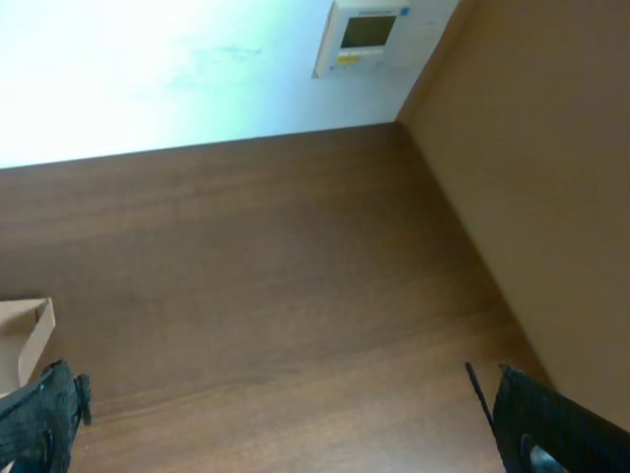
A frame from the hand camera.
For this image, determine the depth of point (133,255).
About 24.2 inches
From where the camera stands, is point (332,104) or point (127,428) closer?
Point (127,428)
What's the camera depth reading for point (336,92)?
About 30.1 inches
